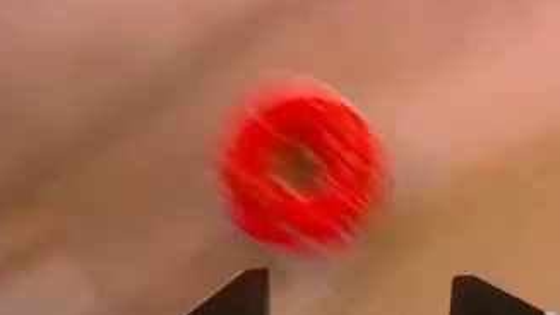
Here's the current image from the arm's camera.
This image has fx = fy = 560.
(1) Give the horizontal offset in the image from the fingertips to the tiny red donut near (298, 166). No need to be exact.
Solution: 17 millimetres to the left.
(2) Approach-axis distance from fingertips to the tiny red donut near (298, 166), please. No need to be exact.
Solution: 78 millimetres in the pointing direction.
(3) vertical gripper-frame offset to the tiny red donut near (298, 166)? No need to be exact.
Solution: Go 4 millimetres up.
